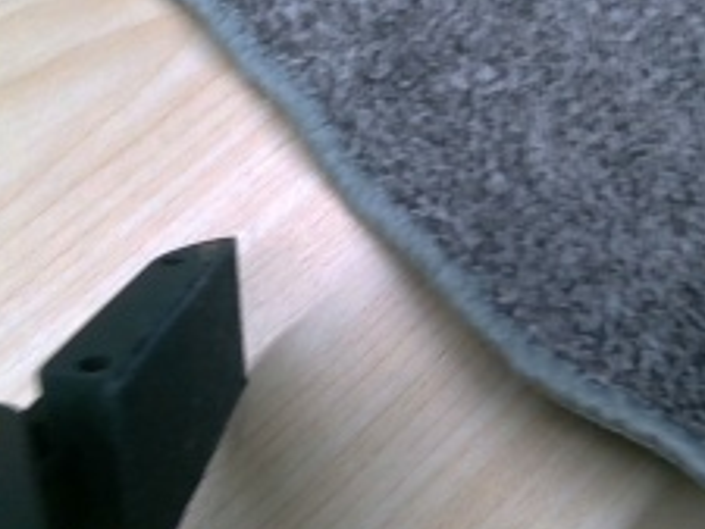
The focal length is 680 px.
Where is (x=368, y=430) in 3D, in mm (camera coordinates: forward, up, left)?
(104, -25, -3)

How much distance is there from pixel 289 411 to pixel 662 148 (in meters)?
0.079

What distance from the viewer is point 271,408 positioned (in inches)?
4.25

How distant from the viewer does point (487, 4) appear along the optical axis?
5.32 inches

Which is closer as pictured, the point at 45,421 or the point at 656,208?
the point at 45,421

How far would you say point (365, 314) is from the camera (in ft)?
0.369

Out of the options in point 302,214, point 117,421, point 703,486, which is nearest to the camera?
point 117,421

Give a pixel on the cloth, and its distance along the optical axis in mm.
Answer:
(703,76), 122 mm

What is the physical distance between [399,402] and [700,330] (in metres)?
0.045

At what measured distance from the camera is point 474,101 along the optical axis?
0.126 metres

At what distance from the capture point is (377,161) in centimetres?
12.3

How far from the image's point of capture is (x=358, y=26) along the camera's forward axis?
0.449ft

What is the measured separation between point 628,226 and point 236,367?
0.068 metres

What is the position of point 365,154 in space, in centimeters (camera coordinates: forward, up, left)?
(12.4, 2.0, -0.3)

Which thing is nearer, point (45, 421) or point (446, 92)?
point (45, 421)

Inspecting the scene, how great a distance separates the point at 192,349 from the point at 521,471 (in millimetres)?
51

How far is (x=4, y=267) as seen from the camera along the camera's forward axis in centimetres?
12.4

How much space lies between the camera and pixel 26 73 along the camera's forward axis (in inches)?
5.63
